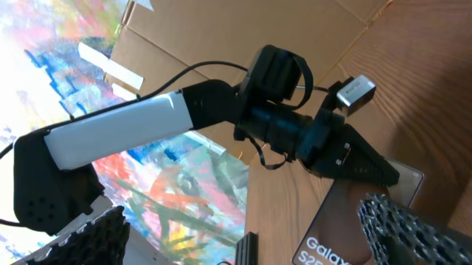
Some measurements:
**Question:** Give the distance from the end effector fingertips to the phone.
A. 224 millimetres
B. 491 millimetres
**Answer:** A

